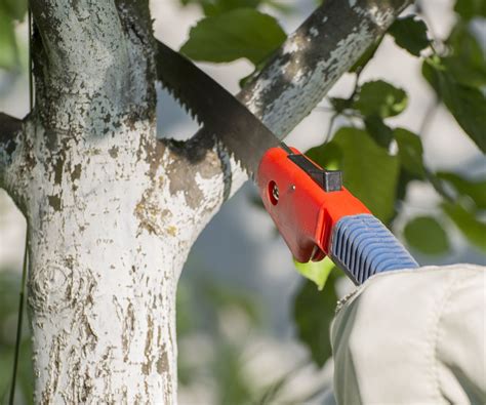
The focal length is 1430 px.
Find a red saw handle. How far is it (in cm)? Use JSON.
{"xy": [304, 201], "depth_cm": 109.4}
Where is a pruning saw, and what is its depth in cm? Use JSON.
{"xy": [288, 179], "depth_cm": 113.3}
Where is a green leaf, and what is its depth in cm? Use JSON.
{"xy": [234, 37], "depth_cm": 127.1}
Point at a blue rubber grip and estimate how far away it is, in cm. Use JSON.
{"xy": [367, 248], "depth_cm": 98.0}
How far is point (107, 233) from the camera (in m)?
1.092
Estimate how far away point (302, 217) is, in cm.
109.2
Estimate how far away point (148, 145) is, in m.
1.121
